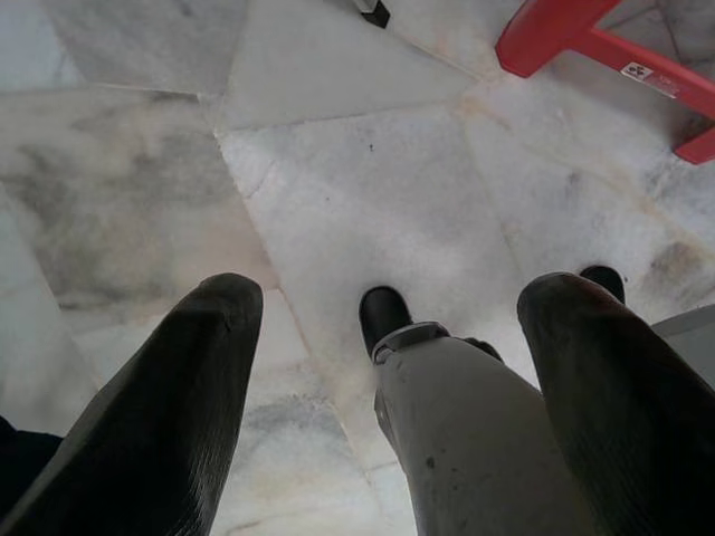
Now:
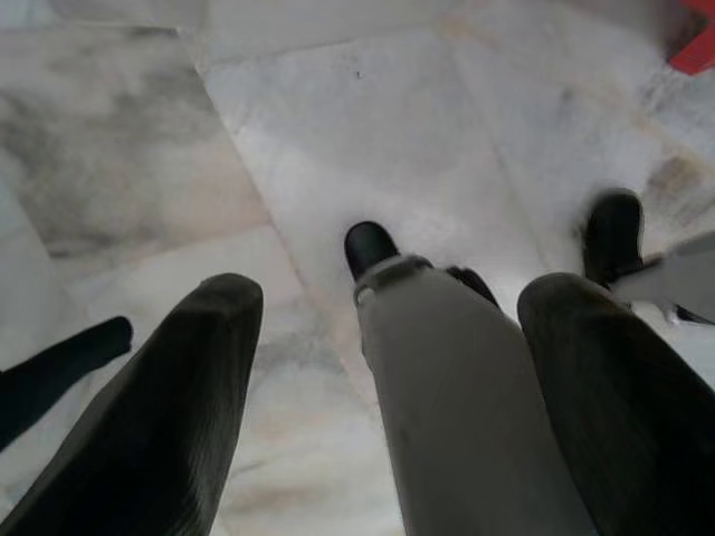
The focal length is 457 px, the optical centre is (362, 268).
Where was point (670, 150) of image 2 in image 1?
[674, 235]
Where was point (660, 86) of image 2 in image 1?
[666, 173]
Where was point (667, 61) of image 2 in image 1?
[673, 151]
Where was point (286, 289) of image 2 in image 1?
[291, 352]
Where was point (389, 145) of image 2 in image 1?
[398, 217]
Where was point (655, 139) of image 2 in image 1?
[658, 222]
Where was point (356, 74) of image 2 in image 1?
[370, 146]
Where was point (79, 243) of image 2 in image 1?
[90, 297]
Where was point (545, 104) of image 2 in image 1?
[553, 184]
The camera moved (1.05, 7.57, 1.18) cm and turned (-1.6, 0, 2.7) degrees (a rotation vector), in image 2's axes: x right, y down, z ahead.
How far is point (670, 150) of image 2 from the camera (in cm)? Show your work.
Same point in image 1: (674, 235)
Lens distortion: small
With the camera's turn undone = (674, 235) rotated by (1.6, 0, -2.7) degrees = (673, 207)
Disparity in y = 207 - 150 = 57 px
Pixels from centre = 207 - 268 = -61 px
Depth = (focal length * move down - pixels from centre * move ahead) / disparity = (457 * 7.57 - (-61) * 1.18) / 57 = (3459.49 - (-71.98)) / 57 = 3531.47 / 57 = 62.0 cm
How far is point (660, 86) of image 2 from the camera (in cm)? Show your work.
Same point in image 1: (666, 173)
Lens distortion: small
With the camera's turn undone = (666, 173) rotated by (1.6, 0, -2.7) degrees = (663, 145)
Disparity in y = 145 - 86 = 59 px
Pixels from centre = 145 - 268 = -123 px
Depth = (focal length * move down - pixels from centre * move ahead) / disparity = (457 * 7.57 - (-123) * 1.18) / 59 = (3459.49 - (-145.14)) / 59 = 3604.63 / 59 = 61.1 cm
